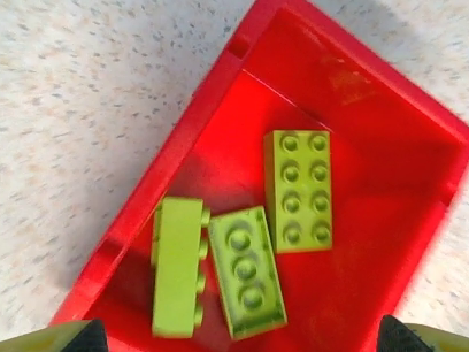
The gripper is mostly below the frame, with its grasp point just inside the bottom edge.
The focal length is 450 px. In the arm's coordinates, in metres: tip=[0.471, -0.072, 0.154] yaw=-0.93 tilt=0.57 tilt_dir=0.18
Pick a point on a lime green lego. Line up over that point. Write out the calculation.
Lime green lego: at (239, 234)
Going straight down, the gripper lands at: (175, 264)
Gap right in the picture ≈ 0.036 m
Gap up in the picture ≈ 0.012 m
Picture right, in the arm's axes = (cos(yaw), sin(yaw)) = (cos(-0.93), sin(-0.93)) = (0.598, -0.802)
Picture up, in the arm's axes = (-sin(yaw), cos(yaw)) = (0.802, 0.598)
Move = gap right * picture right + gap up * picture up = 0.036 * (0.598, -0.802) + 0.012 * (0.802, 0.598) = (0.031, -0.022) m
New position = tip + move = (0.471, -0.072) + (0.031, -0.022) = (0.502, -0.094) m
Length of the move = sqrt(0.031^2 + (-0.022)^2) = 0.038 m
Lined up already (within 0.02 m)? 0.038 >= 0.02, so no
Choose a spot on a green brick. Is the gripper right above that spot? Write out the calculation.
Green brick: at (181, 219)
Going straight down, the gripper lands at: (175, 264)
Gap right in the picture ≈ 0.003 m
Gap up in the picture ≈ 0.020 m
Picture right, in the arm's axes = (cos(yaw), sin(yaw)) = (cos(-0.93), sin(-0.93)) = (0.598, -0.802)
Picture up, in the arm's axes = (-sin(yaw), cos(yaw)) = (0.802, 0.598)
Move = gap right * picture right + gap up * picture up = 0.003 * (0.598, -0.802) + 0.020 * (0.802, 0.598) = (0.018, 0.010) m
New position = tip + move = (0.471, -0.072) + (0.018, 0.010) = (0.489, -0.062) m
Length of the move = sqrt(0.018^2 + 0.010^2) = 0.021 m
Lined up (within 0.02 m)? 0.021 >= 0.02, so no
